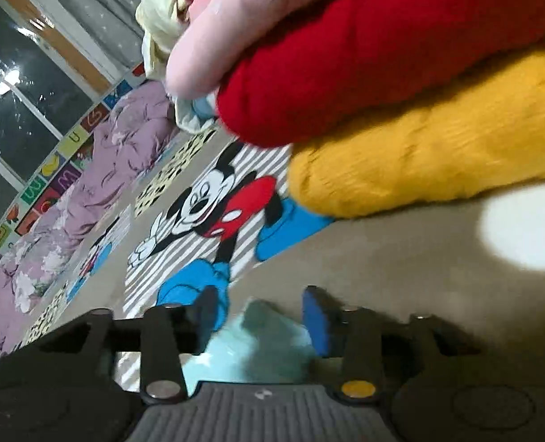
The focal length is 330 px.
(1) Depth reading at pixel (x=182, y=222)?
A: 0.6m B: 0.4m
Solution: B
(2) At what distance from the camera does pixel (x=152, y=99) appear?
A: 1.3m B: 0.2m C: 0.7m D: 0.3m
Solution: A
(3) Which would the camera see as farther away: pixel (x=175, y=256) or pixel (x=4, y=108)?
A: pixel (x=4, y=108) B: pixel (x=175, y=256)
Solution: A
